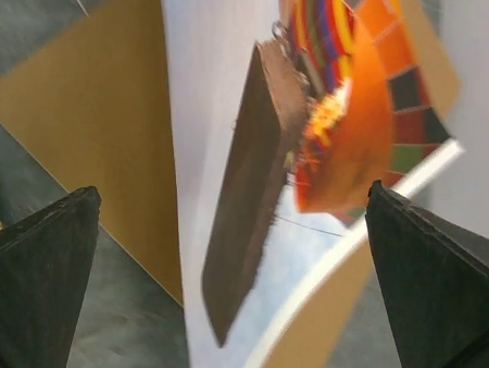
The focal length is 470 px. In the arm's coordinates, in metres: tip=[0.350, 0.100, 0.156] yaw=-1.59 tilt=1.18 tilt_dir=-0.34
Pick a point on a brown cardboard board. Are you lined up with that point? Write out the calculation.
Brown cardboard board: pixel (77, 102)
Going straight down, the gripper lands at: (78, 210)
Offset right in the image ≈ -0.005 m
Offset up in the image ≈ 0.060 m
Image right, in the arm's axes = (cos(yaw), sin(yaw)) = (cos(-1.59), sin(-1.59)) = (-0.019, -1.000)
Image up, in the arm's axes = (-sin(yaw), cos(yaw)) = (1.000, -0.019)
Move = offset right × image right + offset up × image up = -0.005 × (-0.019, -1.000) + 0.060 × (1.000, -0.019) = (0.060, 0.004) m
Target = tip + move = (0.350, 0.100) + (0.060, 0.004) = (0.410, 0.104) m
Distance to move = √(0.060² + 0.004²) = 0.060 m
Lined up (within 0.02 m)? 0.060 ≥ 0.02, so no
